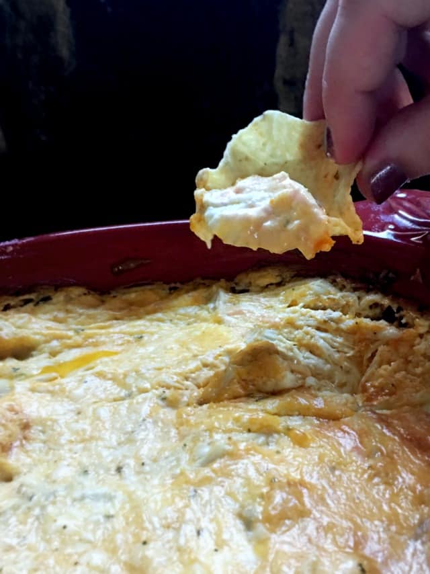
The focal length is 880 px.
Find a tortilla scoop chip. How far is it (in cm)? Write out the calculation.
Location: (279, 189)
Edges: (194, 192), (350, 188)
Size in pixels = √((350 - 194)² + (192 - 188)²) = 156 px
Real size ≈ 4.6 cm
Distance = focal length × real size / size in pixels = 880 × 4.6 / 156 = 25.9 cm
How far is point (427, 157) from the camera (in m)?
0.239
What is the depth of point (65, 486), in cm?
23.6
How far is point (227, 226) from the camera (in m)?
0.243
